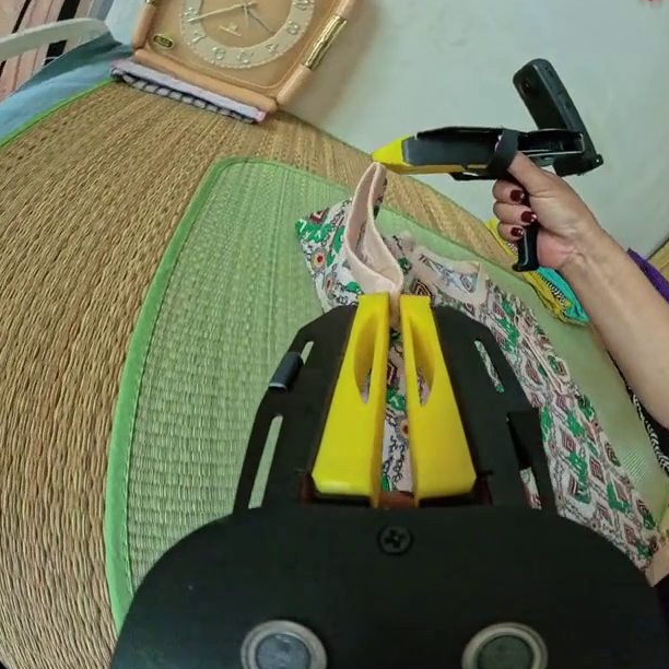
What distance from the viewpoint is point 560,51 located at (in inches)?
16.45

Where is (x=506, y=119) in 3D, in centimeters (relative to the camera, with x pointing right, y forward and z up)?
(44.2, 60.7, 58.0)

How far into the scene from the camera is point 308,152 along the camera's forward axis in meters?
0.528

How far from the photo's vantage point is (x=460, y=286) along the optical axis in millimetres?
497

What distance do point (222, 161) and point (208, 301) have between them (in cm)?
24.7

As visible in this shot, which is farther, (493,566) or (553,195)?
(553,195)

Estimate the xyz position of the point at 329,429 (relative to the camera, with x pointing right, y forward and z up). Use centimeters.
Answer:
(-0.2, 7.7, -2.4)

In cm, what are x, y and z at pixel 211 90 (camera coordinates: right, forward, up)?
(-25.7, 44.7, 44.4)

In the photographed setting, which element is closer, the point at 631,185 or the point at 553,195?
the point at 553,195

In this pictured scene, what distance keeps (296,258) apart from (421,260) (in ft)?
0.753

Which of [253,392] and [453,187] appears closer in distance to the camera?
[253,392]

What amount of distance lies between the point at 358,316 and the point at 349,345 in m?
0.016

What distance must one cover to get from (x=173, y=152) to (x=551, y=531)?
48.0 cm

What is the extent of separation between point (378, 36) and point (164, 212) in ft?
1.914

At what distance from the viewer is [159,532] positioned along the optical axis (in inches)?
5.53

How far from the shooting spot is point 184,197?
305 mm

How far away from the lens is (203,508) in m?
0.161

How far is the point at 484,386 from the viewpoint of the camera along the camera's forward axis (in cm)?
7.9

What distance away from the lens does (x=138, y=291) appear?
22.3cm

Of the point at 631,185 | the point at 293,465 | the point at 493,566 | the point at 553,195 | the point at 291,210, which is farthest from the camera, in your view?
the point at 631,185

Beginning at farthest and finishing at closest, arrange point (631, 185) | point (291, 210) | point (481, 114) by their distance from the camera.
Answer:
point (631, 185) > point (481, 114) > point (291, 210)

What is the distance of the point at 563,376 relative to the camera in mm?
490

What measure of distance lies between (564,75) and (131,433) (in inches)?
42.45
